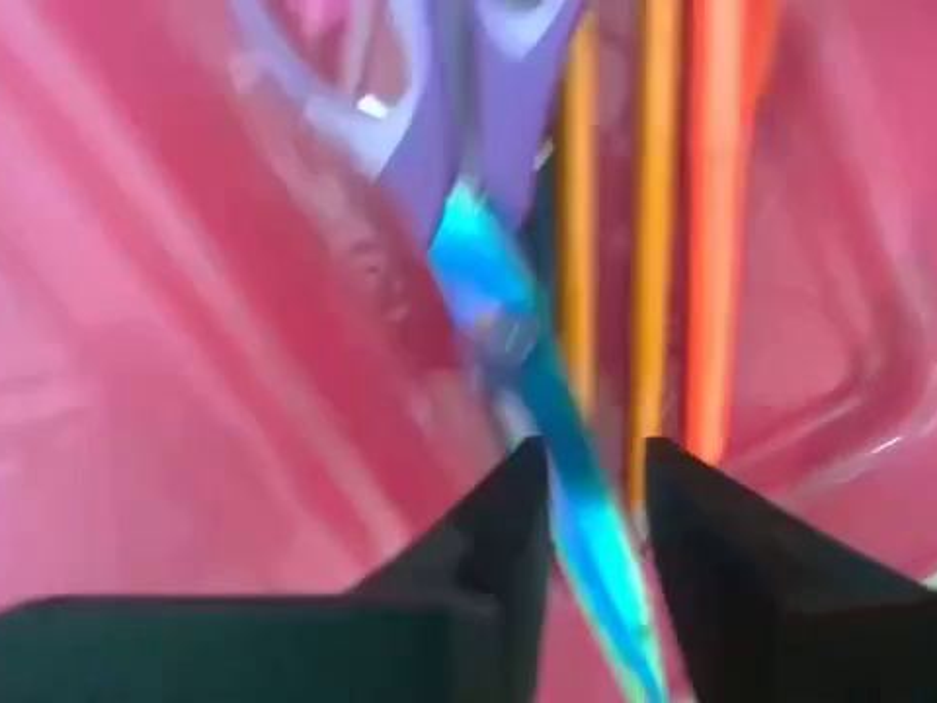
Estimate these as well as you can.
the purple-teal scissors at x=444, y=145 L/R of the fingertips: left
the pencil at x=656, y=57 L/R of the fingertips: right
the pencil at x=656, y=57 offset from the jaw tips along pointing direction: 0.028m
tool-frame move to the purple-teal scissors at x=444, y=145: 0.027m to the left, 0.053m up, 0.018m forward
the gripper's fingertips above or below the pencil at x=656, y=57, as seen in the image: below
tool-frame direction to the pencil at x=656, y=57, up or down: up
